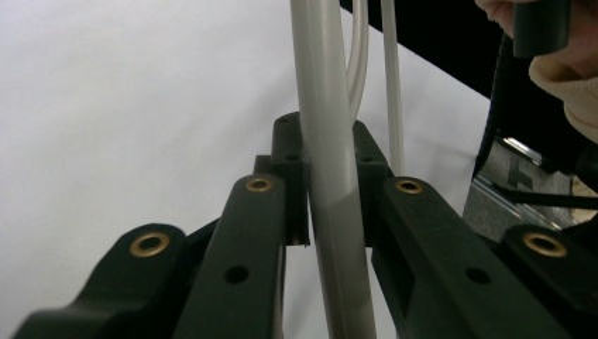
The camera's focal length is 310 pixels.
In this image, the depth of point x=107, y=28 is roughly 29.9 centimetres.
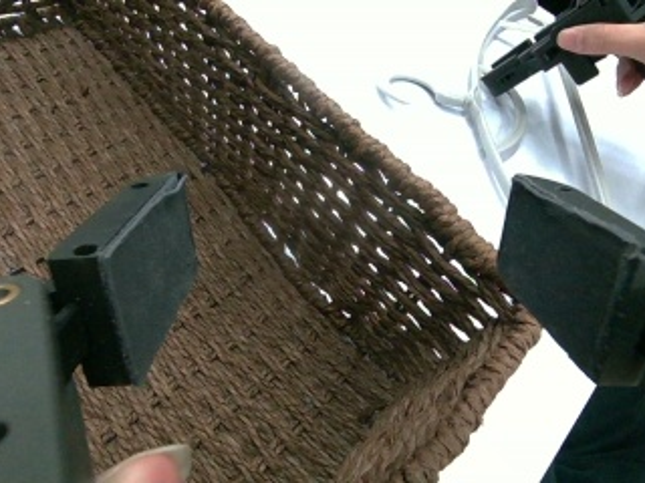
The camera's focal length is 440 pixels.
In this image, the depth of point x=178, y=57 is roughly 24.6 centimetres.
